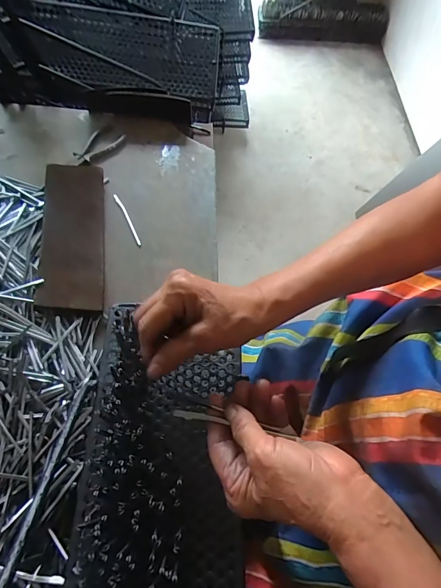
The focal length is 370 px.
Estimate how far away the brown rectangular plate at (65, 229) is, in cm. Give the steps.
Edge pixels: (81, 165), (68, 309)
Actual size ≈ 20.9 cm
Size in pixels = √((81 - 68)² + (309 - 165)²) = 145 px
Distance from the camera = focal length · actual size / size in pixels = 370 · 20.9 / 145 = 53.3 cm
